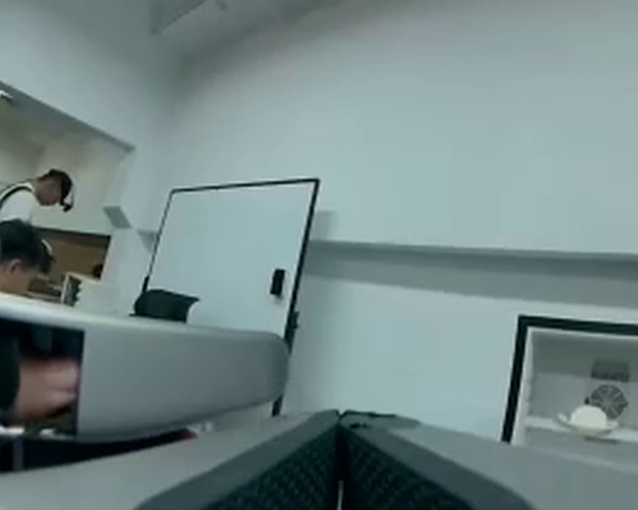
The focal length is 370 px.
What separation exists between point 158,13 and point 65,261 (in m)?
2.858

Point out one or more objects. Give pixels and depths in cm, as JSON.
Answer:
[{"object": "pale plate", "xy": [590, 420], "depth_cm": 61.1}]

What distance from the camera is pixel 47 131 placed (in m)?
4.498

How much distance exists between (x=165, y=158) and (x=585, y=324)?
2.977 meters

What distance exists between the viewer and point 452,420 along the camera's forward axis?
127.1cm

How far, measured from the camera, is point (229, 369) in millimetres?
100

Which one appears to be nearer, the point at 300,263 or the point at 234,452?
the point at 234,452

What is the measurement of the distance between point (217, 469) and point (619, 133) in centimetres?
147.1

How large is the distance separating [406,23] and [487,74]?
2.031 ft

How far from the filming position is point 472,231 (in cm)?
126.3

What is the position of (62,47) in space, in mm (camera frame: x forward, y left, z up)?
(2242, 1948, 1516)

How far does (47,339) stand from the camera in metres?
0.068

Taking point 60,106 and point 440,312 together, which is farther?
point 60,106

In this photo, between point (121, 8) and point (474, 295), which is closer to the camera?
point (474, 295)

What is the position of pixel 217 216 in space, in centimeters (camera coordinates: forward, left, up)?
(191.5, 53.8, 19.7)

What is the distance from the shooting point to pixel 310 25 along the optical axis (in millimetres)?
2155

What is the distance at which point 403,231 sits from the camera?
1428 millimetres

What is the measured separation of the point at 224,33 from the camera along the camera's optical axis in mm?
2698
